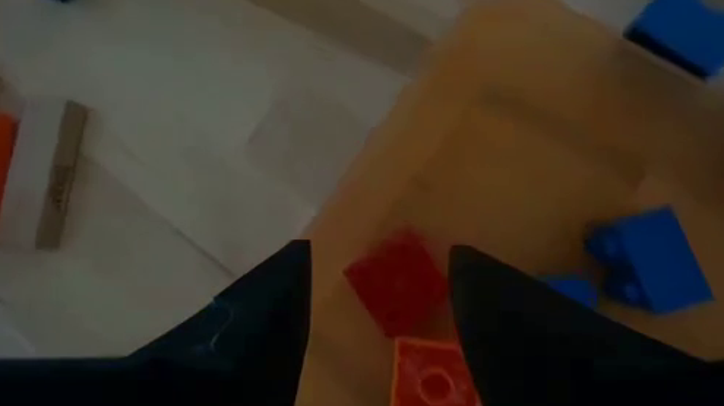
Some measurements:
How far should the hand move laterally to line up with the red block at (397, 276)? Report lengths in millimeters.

Right 11 millimeters

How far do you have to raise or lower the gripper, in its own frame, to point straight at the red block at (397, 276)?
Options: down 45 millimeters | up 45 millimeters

down 45 millimeters

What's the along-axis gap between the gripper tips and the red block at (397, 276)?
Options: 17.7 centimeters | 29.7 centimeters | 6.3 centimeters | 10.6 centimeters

6.3 centimeters

